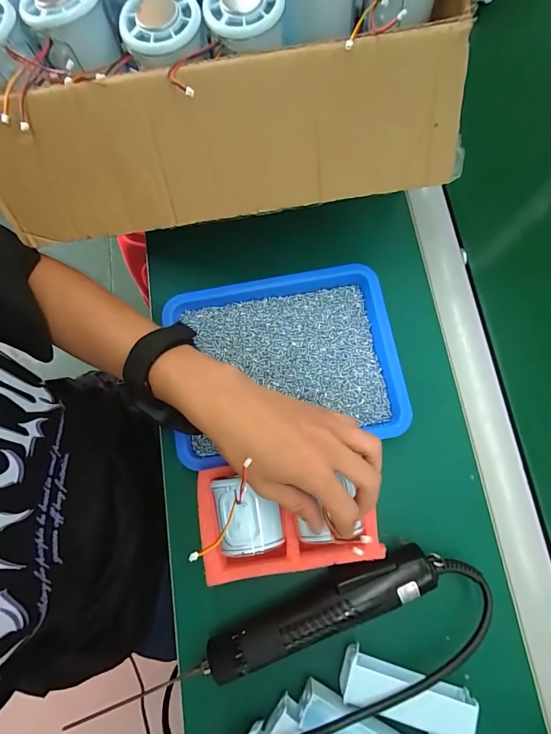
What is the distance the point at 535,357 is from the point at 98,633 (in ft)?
2.706

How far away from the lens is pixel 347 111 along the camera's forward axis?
0.995 ft

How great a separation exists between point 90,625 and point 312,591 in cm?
22.6

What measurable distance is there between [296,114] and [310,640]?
41.8cm

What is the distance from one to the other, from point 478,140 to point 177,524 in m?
0.900

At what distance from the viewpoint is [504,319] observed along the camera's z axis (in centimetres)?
76.6

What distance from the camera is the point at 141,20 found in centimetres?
26.7

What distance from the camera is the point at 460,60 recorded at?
0.934ft

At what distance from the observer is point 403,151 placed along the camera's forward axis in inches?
12.58

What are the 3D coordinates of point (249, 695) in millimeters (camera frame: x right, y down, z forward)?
(-22, 278, 328)

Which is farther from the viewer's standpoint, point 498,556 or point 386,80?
point 498,556

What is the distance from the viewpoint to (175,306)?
38.5cm

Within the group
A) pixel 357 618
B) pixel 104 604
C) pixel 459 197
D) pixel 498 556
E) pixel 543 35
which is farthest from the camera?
pixel 459 197

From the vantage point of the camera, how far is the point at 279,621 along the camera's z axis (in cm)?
31.6

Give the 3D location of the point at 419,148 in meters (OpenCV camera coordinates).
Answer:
(0.118, -0.179, 0.318)

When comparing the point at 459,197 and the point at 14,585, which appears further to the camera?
the point at 459,197

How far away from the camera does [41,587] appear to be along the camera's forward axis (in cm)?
28.0

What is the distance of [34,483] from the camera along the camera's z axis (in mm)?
305

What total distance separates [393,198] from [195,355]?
0.249 m

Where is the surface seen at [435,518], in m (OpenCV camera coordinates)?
(0.153, 0.145, 0.370)

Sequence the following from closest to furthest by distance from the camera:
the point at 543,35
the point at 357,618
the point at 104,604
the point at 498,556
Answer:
1. the point at 357,618
2. the point at 498,556
3. the point at 104,604
4. the point at 543,35

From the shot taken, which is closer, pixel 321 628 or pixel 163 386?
pixel 163 386

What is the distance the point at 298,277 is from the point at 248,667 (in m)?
0.342
